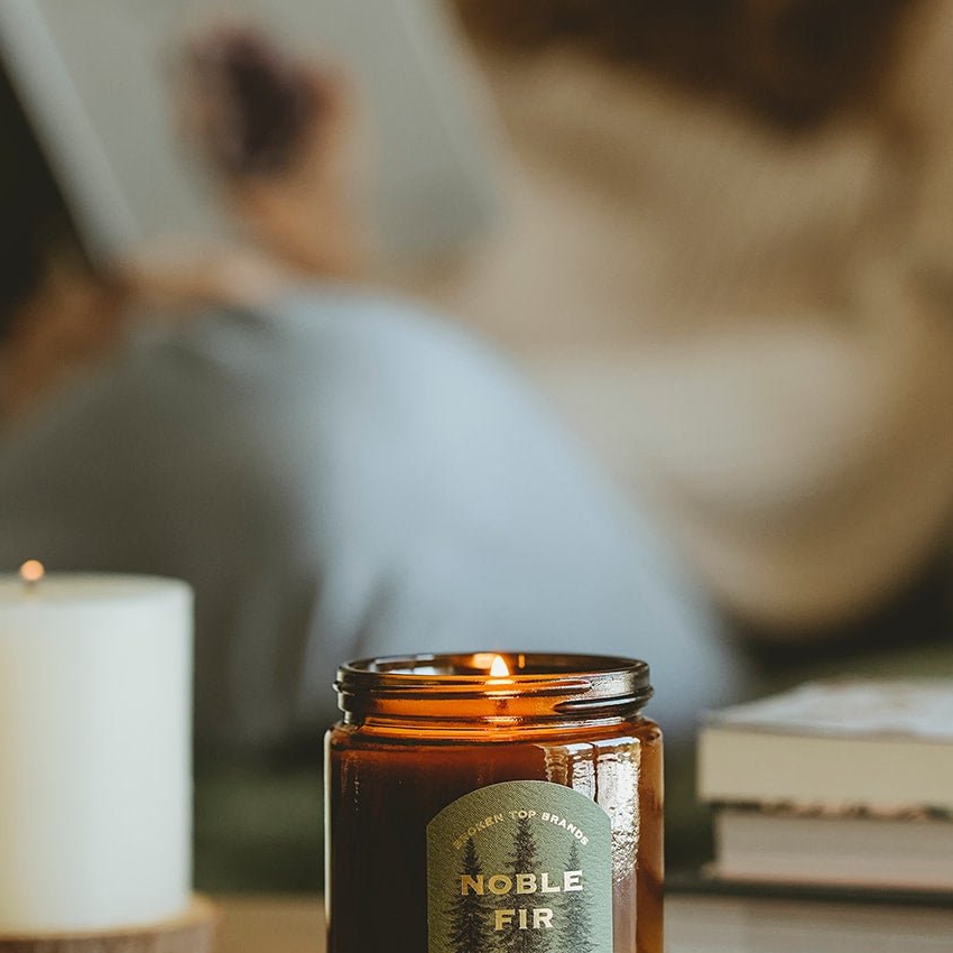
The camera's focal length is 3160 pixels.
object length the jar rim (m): 0.07
